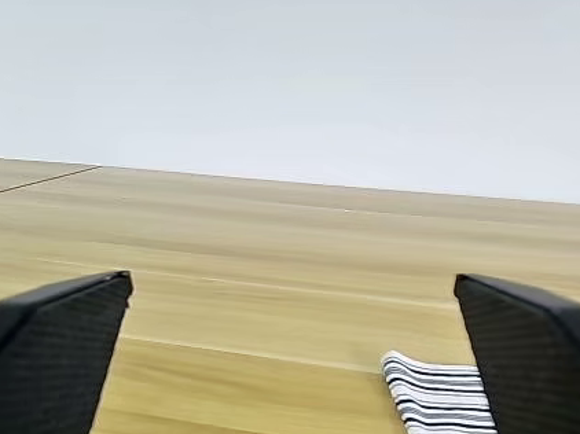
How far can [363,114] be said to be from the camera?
0.616 metres

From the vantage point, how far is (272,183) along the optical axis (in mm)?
650

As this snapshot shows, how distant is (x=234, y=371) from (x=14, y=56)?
25.18 inches

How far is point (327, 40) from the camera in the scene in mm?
581

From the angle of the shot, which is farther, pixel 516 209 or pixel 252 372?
pixel 516 209

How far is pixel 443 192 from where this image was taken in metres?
0.641

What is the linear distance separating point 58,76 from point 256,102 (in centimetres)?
30.2

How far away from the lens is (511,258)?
433 mm

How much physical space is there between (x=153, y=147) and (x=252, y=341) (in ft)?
1.547

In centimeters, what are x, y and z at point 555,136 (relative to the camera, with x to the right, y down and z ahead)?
(37.8, -11.4, 60.1)

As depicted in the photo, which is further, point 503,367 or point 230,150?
point 230,150

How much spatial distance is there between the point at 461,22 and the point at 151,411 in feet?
1.887

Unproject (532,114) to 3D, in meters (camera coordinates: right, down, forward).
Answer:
(0.340, -0.143, 0.593)

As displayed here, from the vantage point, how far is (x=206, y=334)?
0.924 feet

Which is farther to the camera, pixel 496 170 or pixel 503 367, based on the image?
pixel 496 170

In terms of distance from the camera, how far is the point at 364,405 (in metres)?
0.224

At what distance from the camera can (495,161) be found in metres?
0.620

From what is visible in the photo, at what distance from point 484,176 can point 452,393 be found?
480mm

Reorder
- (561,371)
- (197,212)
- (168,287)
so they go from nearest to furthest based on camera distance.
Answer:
(561,371) < (168,287) < (197,212)

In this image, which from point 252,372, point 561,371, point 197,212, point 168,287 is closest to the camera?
point 561,371

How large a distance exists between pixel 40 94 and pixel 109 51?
137 millimetres

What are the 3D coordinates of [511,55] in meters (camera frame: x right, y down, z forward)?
(0.296, -0.215, 0.567)

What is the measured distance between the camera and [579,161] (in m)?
0.608
